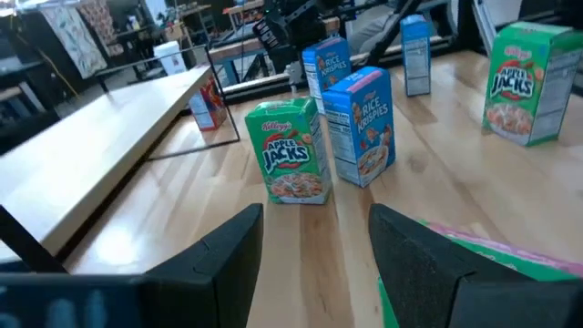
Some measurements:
What distance separates pixel (203, 222) from the camera? A rough figure will do.
around 38 cm

I need the actual distance from pixel (369, 309) to pixel (245, 241), not the on-screen one. A rough figure will do.
around 20 cm

Estimate how far from the lens pixel (148, 91) is. A rough figure will do.
around 44 cm

is pixel (194, 91) further away than 80 cm from cam
no

